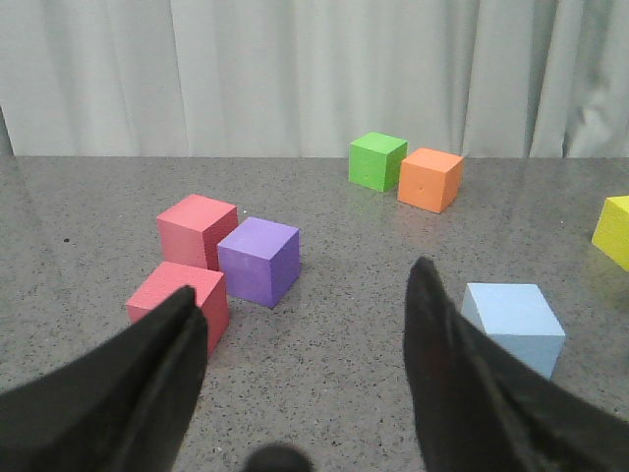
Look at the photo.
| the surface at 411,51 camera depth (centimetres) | 69.9 |
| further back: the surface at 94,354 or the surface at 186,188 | surface at 186,188 |
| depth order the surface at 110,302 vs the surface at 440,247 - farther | surface at 440,247 |
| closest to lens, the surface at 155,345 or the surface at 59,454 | surface at 59,454 |
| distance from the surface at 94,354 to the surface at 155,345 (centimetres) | 1.0 |
